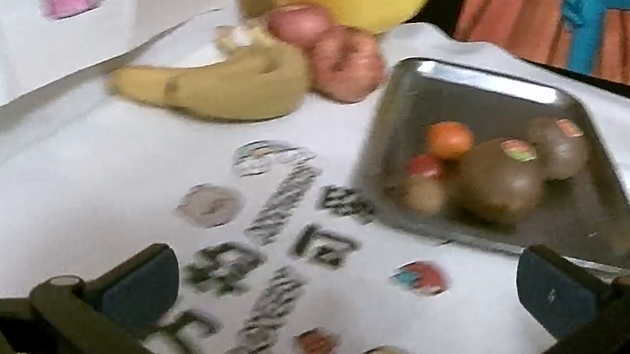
### If the picture loses rows of pixels from its top, does the large brown fruit at pixel [500, 174] outlast the banana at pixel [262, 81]?
yes

### If the image were flipped top-to-bottom, would the large brown fruit at pixel [500, 174] lie to the left or right of the banana?
right

### Sweeping your gaze from the left side of the picture, which of the large brown fruit at pixel [500, 174] or the banana would you notice earlier?
the banana

### Reading the photo as a north-up map, which of the large brown fruit at pixel [500, 174] or the banana would you reach first when walking in from its southern edge?
the large brown fruit

